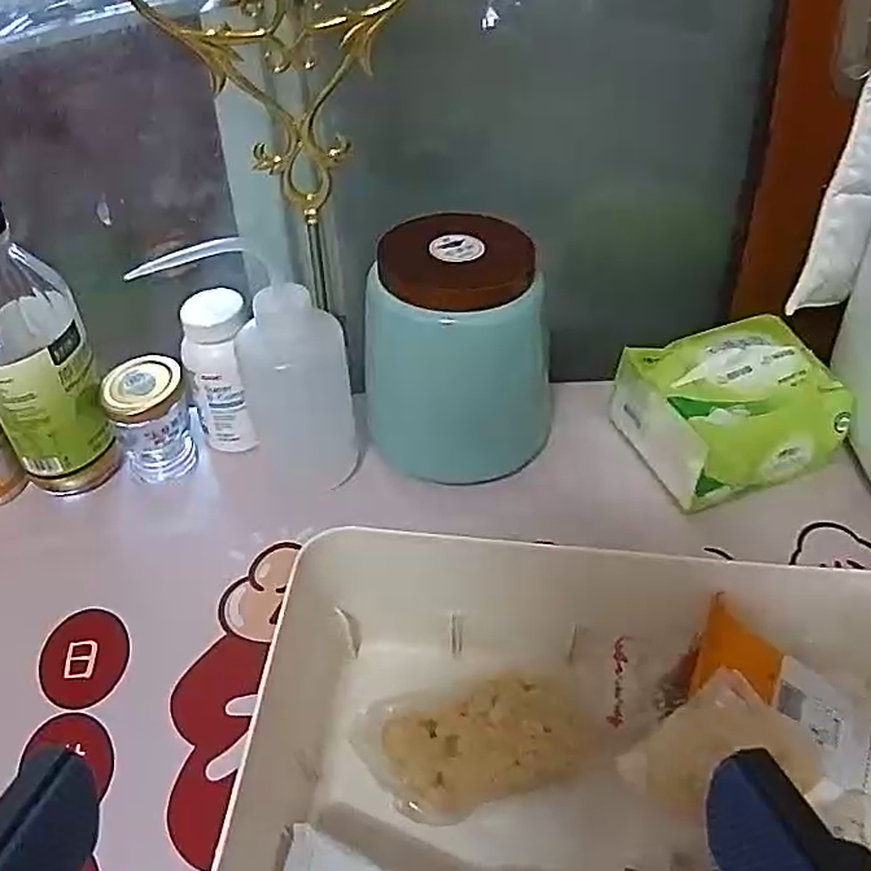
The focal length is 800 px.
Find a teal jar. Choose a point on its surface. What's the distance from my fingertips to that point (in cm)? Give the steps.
Where the fingertips would meet: pixel (390, 746), depth ≈ 13.1 cm
Teal jar: pixel (458, 355), depth ≈ 41.1 cm
Ahead = object depth - fingertip depth = 41.1 - 13.1 = 28.0 cm
Right of the fingertips ≈ 3.5 cm
Down from the fingertips ≈ -13.1 cm
Total distance = √(ahead² + right² + down²) = √(28.0² + 3.5² + (-13.1)²) = 31.1 cm
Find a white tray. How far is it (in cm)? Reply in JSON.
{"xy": [270, 764], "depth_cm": 30.6}
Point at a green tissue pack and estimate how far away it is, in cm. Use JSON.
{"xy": [736, 407], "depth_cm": 42.5}
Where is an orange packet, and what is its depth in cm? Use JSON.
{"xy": [736, 653], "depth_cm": 32.6}
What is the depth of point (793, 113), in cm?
40.1
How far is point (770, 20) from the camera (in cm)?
36.7
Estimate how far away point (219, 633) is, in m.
0.427
